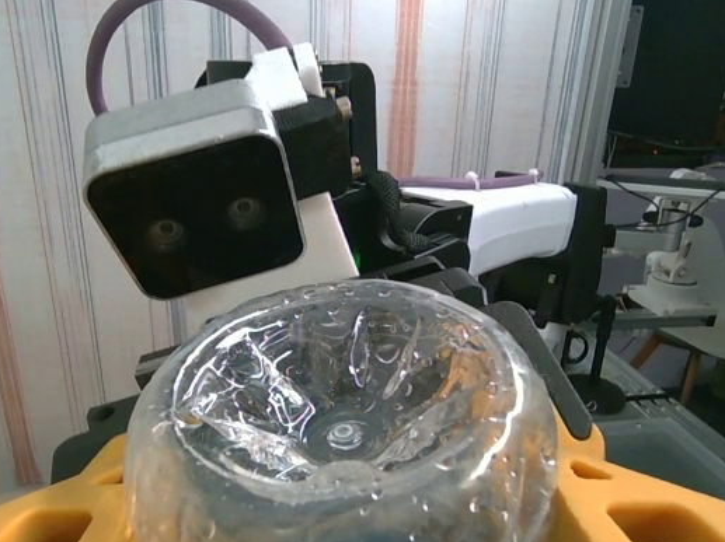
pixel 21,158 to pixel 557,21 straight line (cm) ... 68.6
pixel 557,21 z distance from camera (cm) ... 71.1
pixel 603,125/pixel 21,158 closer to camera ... pixel 21,158
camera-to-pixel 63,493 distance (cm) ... 7.5
